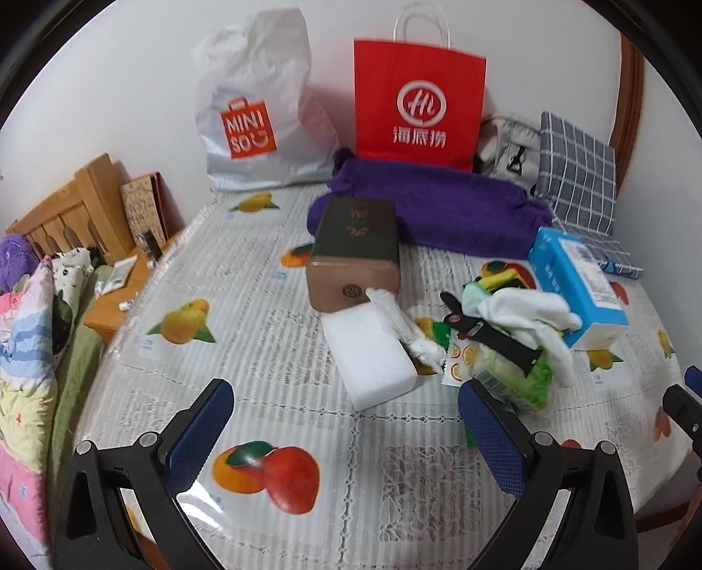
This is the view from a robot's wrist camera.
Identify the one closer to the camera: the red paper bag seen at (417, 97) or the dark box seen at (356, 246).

dark box

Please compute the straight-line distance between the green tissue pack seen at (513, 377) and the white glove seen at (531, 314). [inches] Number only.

2.1

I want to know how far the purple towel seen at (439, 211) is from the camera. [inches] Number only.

15.0

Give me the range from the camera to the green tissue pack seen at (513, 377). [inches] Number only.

6.6

